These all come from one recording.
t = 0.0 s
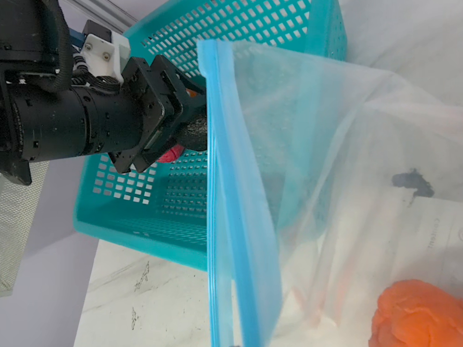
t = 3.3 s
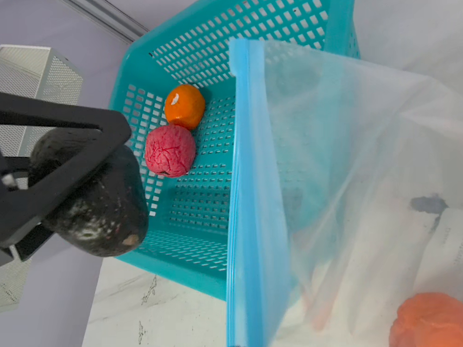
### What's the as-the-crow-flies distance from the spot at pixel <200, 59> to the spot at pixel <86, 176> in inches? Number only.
11.5

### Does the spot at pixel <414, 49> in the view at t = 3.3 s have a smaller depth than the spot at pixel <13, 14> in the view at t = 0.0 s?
No.

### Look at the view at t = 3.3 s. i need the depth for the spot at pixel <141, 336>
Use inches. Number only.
17.2

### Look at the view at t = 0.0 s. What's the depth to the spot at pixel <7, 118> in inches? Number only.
8.7

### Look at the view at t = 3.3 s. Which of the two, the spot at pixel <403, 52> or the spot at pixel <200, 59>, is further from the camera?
spot at pixel <200, 59>

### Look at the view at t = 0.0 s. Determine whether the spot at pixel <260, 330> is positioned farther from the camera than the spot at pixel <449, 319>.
No.

